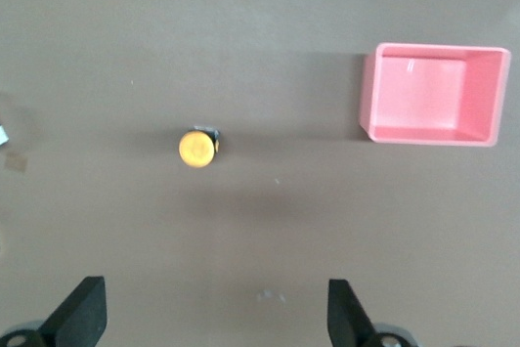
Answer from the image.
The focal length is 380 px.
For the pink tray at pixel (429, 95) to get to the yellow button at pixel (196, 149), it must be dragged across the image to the left.
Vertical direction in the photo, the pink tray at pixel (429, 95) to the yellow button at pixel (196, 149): down.
